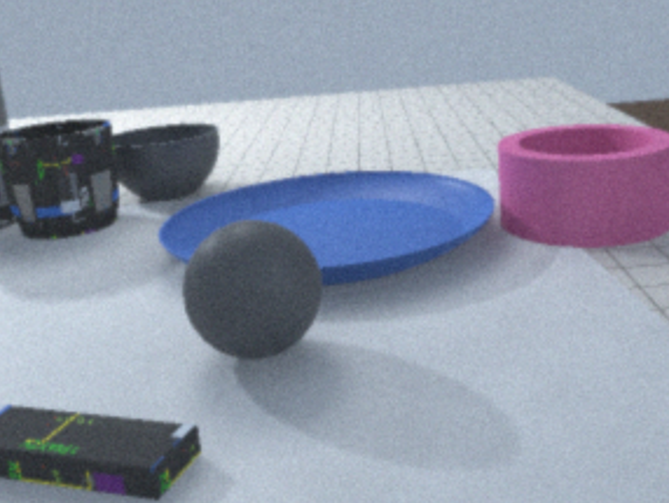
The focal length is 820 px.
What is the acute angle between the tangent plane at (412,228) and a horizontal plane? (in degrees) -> 0
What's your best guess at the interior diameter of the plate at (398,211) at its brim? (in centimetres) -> 19
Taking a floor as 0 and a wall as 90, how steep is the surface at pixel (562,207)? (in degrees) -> 90
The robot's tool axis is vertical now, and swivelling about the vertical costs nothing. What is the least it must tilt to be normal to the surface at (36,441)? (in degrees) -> 1
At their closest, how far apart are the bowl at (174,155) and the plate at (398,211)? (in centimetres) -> 6
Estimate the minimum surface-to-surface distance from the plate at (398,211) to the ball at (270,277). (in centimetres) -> 2
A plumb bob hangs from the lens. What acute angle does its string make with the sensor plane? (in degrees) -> 19
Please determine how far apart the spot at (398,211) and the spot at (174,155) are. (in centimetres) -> 17
